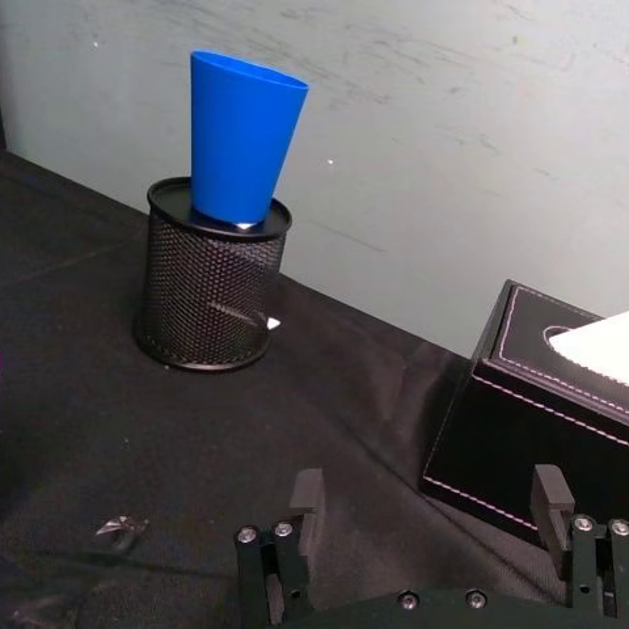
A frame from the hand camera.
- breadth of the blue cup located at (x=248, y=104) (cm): 5.1
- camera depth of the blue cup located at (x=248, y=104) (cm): 26.3
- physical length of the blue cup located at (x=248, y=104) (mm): 96
